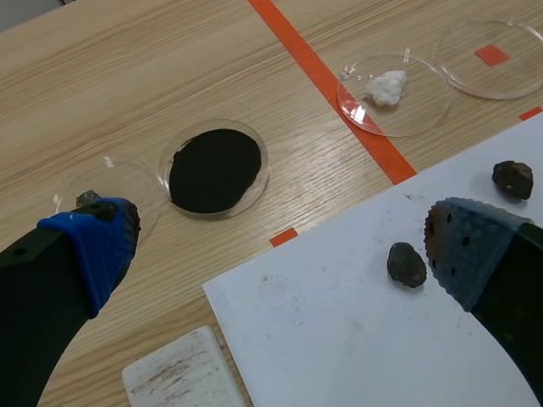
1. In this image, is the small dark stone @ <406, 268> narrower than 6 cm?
Yes
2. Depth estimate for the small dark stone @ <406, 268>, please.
About 23.2 cm
